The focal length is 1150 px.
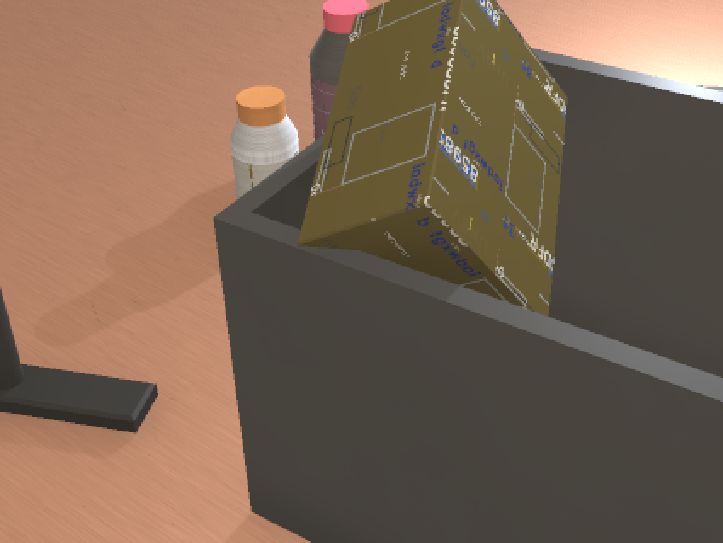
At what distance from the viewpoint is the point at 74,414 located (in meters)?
0.603

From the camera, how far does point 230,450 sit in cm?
59.1

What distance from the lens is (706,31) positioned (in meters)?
0.971

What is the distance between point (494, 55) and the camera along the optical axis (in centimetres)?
47.8

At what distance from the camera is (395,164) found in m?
0.429

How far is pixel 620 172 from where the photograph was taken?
0.567 metres

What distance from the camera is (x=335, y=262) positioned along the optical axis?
0.429 meters

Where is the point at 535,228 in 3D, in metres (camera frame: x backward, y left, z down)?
(-0.470, -0.071, -0.017)

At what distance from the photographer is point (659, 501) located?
40.0 cm

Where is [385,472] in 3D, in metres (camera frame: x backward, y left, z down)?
(-0.480, -0.010, 0.083)

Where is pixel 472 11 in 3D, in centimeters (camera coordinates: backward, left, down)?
(-47.1, -4.5, -10.7)

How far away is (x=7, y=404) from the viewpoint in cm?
61.2

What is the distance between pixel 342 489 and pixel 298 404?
0.148 ft
